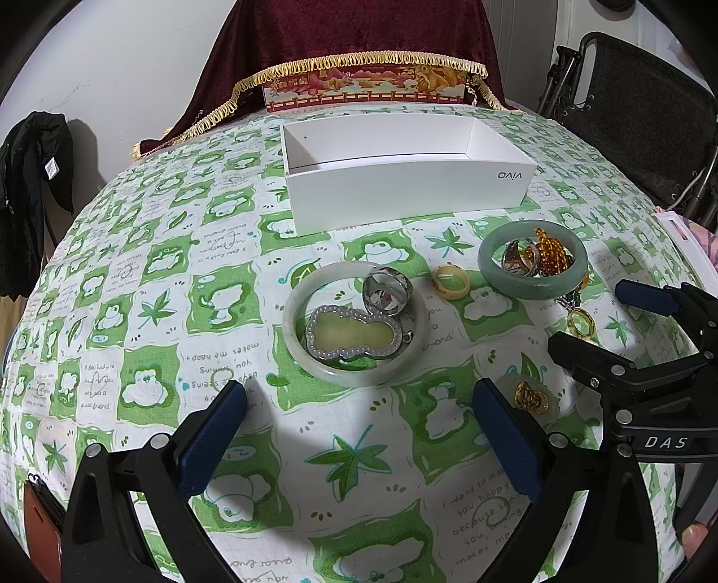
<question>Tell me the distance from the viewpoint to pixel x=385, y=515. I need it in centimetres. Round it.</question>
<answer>8</answer>
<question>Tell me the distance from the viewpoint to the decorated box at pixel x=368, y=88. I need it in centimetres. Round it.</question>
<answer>40</answer>
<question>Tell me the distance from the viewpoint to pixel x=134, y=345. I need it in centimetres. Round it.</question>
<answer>12</answer>
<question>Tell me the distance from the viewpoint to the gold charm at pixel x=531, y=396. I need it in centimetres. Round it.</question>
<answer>10</answer>
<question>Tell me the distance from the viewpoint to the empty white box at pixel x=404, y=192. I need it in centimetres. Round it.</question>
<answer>16</answer>
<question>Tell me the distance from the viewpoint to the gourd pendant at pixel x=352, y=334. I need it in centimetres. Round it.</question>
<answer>13</answer>
